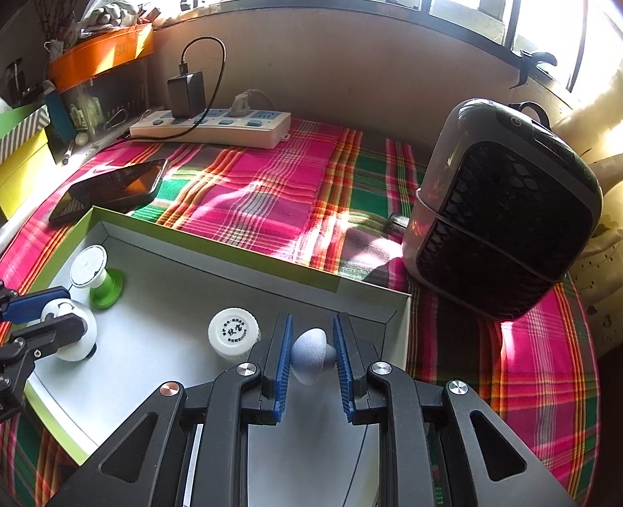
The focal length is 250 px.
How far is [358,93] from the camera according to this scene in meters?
0.34

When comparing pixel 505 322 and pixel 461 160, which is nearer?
pixel 461 160

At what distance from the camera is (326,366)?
0.10m

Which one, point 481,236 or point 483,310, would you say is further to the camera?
point 483,310

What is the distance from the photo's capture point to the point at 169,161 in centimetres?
26.1

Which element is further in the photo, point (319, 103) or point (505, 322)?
point (319, 103)

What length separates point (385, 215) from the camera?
8.77 inches

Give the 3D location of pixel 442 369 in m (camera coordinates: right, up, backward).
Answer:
(0.082, -0.072, -0.132)

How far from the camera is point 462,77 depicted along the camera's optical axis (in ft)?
0.84

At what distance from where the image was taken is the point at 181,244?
5.68 inches

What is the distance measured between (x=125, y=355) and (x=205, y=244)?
8.9 centimetres

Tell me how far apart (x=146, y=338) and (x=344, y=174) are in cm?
23.5

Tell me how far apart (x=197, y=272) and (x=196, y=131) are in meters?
0.22

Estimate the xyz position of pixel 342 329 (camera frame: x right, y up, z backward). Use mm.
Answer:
(13, -32, -105)

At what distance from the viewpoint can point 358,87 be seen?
0.33 m

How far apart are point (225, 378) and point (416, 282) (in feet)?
0.48

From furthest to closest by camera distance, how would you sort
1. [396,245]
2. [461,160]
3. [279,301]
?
[396,245]
[279,301]
[461,160]

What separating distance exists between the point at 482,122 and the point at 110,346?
0.25 metres

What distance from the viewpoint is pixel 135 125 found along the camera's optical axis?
11.50 inches

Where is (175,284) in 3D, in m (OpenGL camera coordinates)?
(-0.090, -0.020, -0.151)

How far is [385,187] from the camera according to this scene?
0.25 meters

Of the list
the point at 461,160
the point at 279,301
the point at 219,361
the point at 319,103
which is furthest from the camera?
the point at 319,103

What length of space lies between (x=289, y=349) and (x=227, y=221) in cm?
12.9
